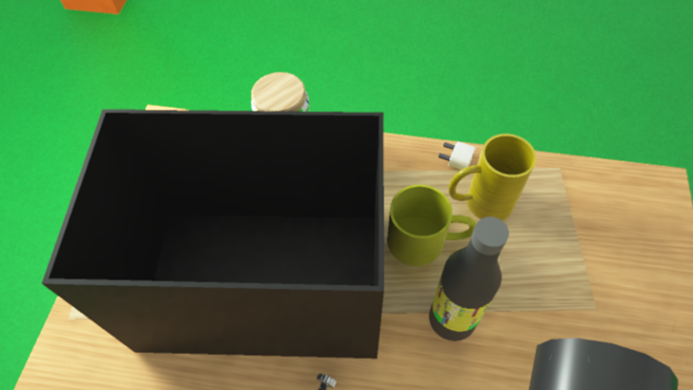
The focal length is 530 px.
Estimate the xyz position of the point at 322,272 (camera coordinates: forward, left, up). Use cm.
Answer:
(69.5, 3.2, -10.2)

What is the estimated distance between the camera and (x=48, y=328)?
66.8 centimetres

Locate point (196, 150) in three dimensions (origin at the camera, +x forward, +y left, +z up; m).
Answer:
(0.616, 0.174, 0.052)

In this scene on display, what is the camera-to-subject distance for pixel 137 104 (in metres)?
2.054

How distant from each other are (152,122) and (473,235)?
1.178 feet

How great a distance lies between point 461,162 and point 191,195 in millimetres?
381

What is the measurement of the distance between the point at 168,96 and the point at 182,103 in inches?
2.80

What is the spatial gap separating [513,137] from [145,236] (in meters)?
0.484

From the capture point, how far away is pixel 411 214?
0.730 meters

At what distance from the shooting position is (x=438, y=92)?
2049mm

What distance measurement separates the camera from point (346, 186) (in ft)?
2.200

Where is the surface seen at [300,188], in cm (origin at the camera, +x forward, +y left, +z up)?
(67.8, 5.9, 0.8)

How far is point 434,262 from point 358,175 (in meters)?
0.162

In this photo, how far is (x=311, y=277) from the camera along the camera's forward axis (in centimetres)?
69.1

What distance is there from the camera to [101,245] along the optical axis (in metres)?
0.557

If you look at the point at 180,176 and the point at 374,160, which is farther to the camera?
the point at 180,176

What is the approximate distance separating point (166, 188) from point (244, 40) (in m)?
1.678

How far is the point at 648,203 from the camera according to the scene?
2.441ft

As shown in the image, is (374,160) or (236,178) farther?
(236,178)

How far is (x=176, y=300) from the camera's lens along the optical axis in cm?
48.6
